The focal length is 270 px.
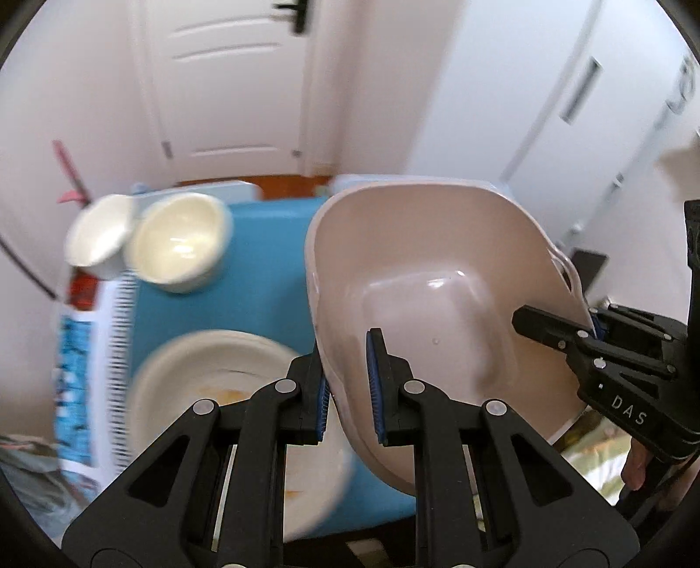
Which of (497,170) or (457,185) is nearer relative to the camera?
(457,185)

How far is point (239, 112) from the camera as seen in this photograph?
92.7cm

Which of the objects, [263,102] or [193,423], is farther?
[263,102]

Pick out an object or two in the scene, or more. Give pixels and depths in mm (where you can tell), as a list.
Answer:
- white cup (99, 236)
- large white plate (205, 385): 206 mm
- blue tray (262, 279): 308 mm
- white door (228, 88): 810 mm
- large beige plastic basin (437, 279): 202 mm
- cream bowl (181, 240): 285 mm

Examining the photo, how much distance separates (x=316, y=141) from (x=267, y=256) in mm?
1039

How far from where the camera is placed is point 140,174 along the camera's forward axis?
985 mm

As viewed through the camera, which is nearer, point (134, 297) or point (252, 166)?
point (134, 297)

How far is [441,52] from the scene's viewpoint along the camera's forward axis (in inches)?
13.02

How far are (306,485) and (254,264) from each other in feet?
0.826

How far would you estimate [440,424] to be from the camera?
0.202 ft

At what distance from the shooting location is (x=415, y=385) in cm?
7.9

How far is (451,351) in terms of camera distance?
181 millimetres

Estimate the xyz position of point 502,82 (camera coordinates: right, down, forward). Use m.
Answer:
(0.300, -0.376, 0.355)

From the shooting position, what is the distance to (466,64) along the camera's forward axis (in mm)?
332

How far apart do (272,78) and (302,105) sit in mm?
186

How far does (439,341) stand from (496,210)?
0.338 ft

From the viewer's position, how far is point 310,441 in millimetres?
66

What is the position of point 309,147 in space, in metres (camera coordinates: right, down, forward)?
(-0.190, -0.614, 1.182)
